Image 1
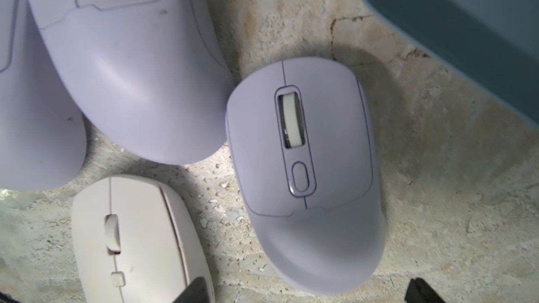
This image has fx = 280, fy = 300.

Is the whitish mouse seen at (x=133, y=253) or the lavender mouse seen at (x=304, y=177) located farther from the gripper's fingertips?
The whitish mouse.

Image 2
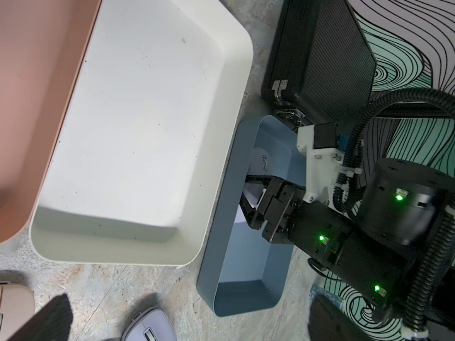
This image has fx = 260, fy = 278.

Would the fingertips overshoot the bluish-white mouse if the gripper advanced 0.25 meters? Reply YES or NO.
YES.

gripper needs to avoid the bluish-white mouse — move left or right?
Right.

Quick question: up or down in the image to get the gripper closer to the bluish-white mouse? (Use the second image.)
Down.

